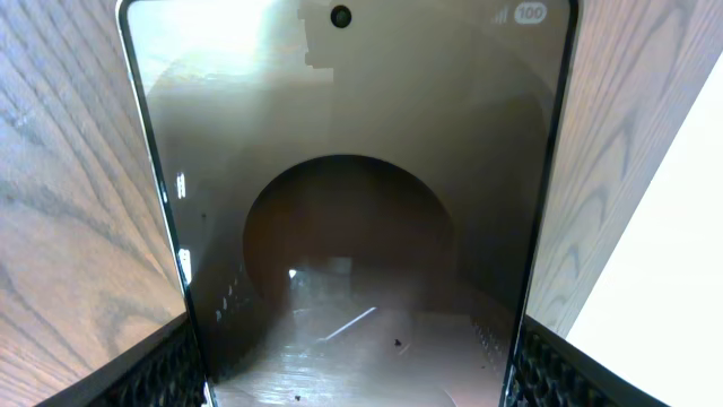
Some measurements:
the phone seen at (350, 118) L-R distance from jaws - Left by 0.2 cm
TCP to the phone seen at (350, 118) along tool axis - 0.6 cm
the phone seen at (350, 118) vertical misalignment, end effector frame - Up by 5.5 cm
